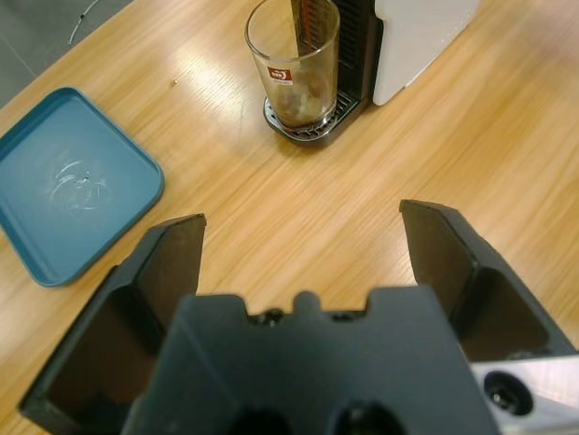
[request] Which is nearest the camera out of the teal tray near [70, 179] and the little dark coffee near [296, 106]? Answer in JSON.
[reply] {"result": "little dark coffee"}
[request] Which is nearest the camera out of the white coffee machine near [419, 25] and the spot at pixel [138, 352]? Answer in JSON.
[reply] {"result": "spot at pixel [138, 352]"}
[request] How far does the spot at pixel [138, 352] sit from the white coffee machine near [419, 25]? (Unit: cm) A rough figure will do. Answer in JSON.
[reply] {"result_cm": 31}
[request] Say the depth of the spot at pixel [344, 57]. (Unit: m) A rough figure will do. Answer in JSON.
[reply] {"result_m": 0.25}
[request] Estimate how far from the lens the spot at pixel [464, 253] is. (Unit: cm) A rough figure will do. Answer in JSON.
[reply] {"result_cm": 8}
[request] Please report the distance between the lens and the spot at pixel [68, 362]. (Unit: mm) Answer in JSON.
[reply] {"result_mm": 56}
